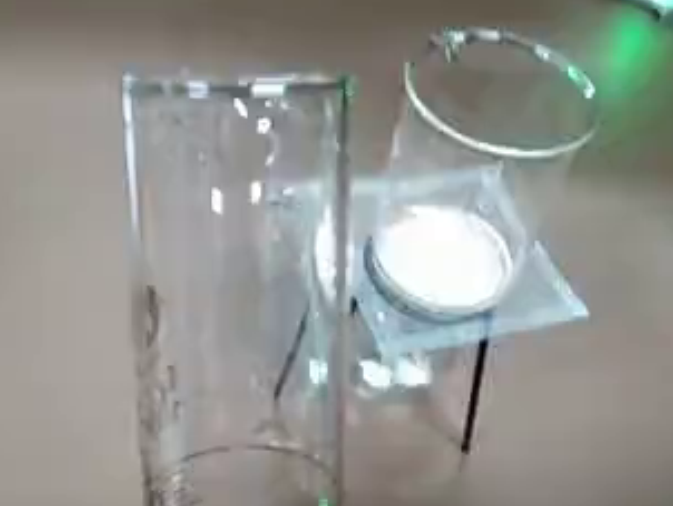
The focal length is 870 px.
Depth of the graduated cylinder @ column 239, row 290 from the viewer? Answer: Around 12.0 centimetres
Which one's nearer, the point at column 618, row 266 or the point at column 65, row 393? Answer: The point at column 65, row 393
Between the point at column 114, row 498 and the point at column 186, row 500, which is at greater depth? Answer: The point at column 114, row 498
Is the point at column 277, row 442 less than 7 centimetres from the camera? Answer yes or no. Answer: No
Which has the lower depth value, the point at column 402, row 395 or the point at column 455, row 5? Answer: The point at column 402, row 395
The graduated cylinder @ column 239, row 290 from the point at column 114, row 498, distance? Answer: Around 42.1 centimetres
